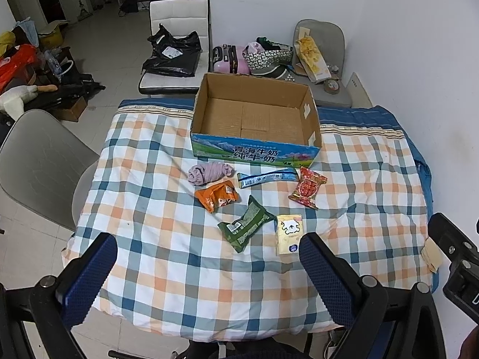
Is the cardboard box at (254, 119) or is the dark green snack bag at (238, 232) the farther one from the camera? The cardboard box
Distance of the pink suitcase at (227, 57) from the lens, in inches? About 50.1 in
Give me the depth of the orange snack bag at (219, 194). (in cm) About 53.6 cm
